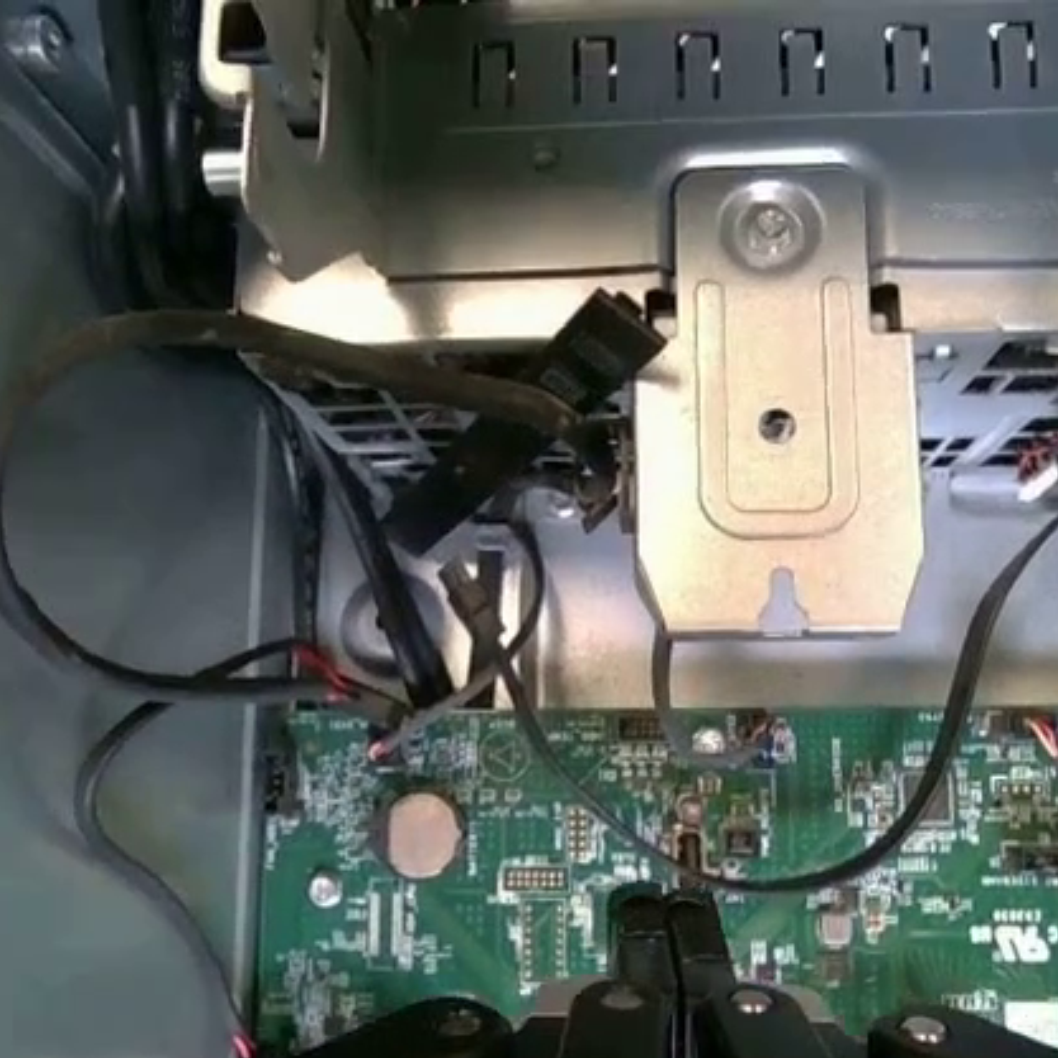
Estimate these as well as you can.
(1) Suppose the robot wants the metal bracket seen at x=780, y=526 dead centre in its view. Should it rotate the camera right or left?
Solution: right
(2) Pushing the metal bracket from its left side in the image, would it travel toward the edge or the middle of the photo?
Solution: the edge
